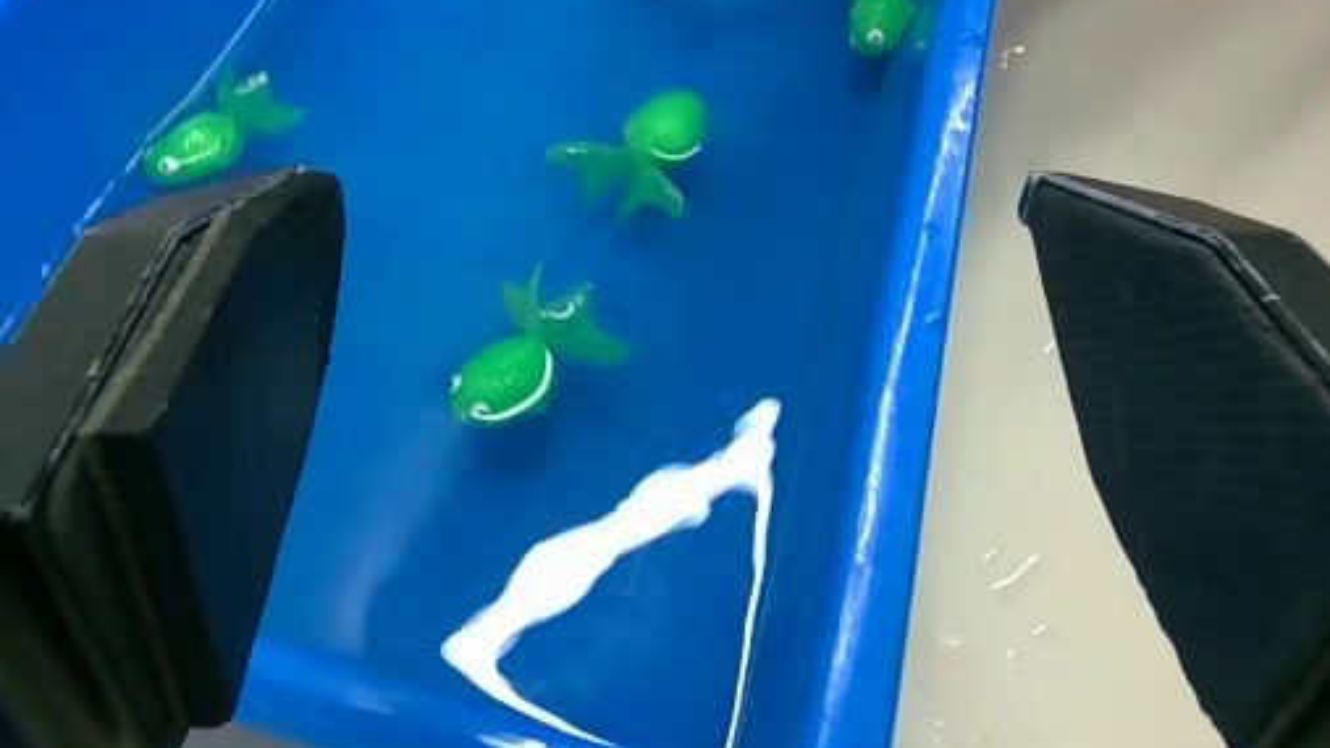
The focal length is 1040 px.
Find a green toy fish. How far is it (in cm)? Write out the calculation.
Position in the image: (504, 384)
Edge pixels: (449, 397), (588, 307)
Size in the image = sqrt((588 - 449)^2 + (397 - 307)^2) = 166 px
Physical size: about 3.5 cm
Distance = focal length * physical size / size in the image = 1040 * 3.5 / 166 = 21.9 cm
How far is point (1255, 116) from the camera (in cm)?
28.1
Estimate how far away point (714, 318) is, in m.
0.223
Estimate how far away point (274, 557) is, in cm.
7.7
